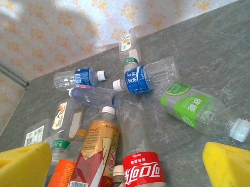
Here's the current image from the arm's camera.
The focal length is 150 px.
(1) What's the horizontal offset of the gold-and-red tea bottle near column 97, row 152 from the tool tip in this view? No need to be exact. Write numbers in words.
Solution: Left: fifty-two millimetres
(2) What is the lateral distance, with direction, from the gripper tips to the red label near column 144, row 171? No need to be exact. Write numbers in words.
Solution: Right: twenty-five millimetres
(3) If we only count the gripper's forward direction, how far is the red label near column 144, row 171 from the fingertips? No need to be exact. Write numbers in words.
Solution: Eighty millimetres
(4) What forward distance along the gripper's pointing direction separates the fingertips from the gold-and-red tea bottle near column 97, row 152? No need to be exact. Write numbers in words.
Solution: One hundred thirty millimetres
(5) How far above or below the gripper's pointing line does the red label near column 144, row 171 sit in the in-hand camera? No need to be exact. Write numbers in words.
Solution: Down: one hundred twenty-nine millimetres
